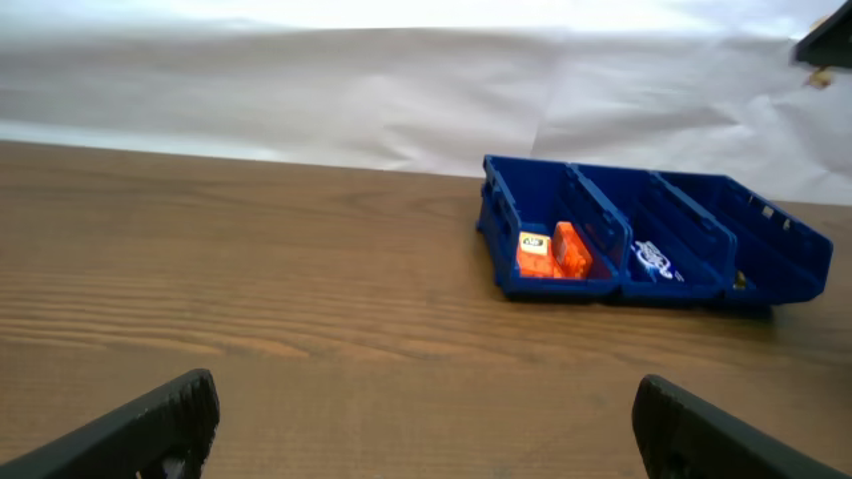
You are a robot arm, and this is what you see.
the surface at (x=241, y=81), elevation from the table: 10.2 cm
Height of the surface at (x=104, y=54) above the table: 11.8 cm
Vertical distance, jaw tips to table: 16.6 cm
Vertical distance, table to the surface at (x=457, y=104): 10.0 cm
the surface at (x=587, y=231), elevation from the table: 4.8 cm
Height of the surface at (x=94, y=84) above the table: 8.1 cm
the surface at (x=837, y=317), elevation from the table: 0.0 cm
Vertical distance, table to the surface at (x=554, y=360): 0.0 cm
